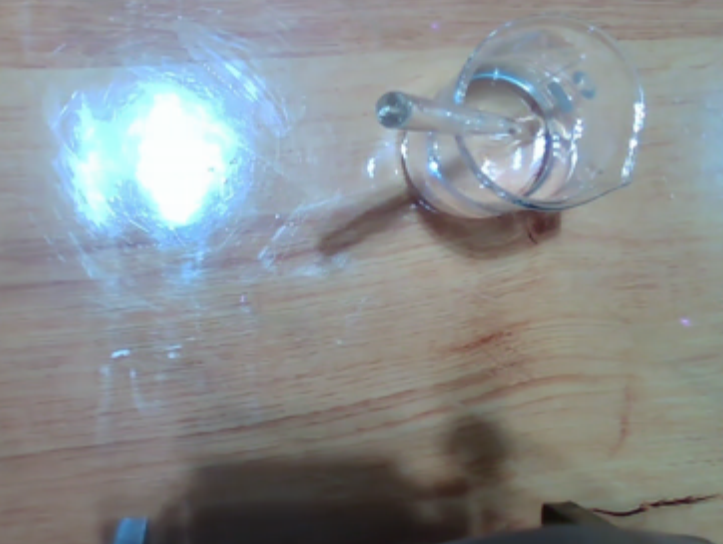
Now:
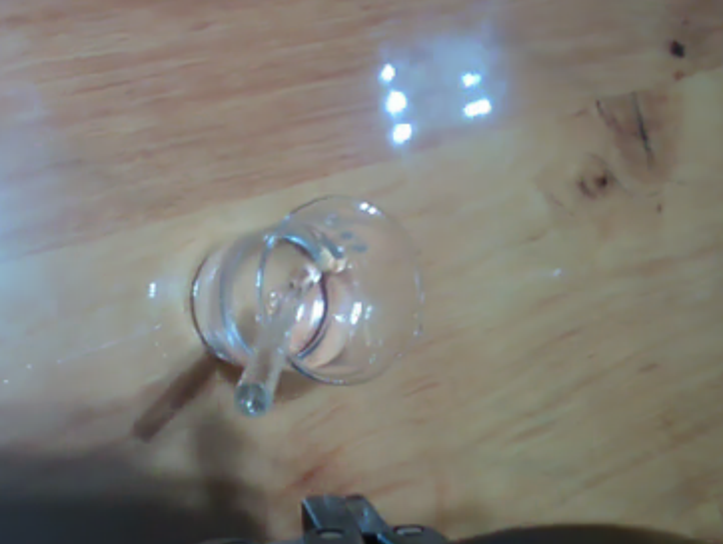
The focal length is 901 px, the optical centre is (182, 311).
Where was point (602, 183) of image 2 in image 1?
out of view
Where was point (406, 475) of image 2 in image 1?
[595, 370]
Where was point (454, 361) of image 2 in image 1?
[682, 266]
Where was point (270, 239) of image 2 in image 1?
[502, 85]
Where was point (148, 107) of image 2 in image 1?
out of view
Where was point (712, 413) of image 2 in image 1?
out of view
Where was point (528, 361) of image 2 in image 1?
out of view
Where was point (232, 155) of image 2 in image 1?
[484, 0]
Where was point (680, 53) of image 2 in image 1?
out of view
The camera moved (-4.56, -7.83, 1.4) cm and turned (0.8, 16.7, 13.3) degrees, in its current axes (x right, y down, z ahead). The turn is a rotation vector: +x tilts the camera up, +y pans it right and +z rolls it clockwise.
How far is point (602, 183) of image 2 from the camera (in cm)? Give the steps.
Match in image 1: out of view, so can't triangulate
Estimated depth ~ 48.6 cm
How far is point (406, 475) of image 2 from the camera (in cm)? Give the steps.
Match in image 1: (595, 370)
Lens distortion: small
Corrected for the turn = (595, 370) rotated by (-0.8, -16.7, -13.3) degrees = (313, 317)
Shift in y = 317 - 475 = -158 px
Pixels from centre = 317 - 311 = 6 px
Depth = (focal length * move down - pixels from centre * move ahead) / shift = (901 * (-7.83) - 6 * 1.4) / (-158) = (-7054.83 - 8.4) / (-158) = -7063.23 / (-158) = 44.7 cm
